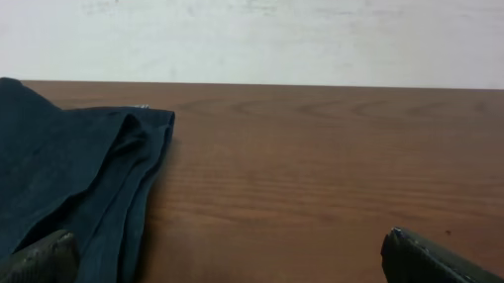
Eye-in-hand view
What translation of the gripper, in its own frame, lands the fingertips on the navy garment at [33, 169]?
0.160 m to the left / 0.069 m down / 0.147 m forward

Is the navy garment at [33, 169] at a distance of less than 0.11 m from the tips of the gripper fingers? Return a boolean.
false

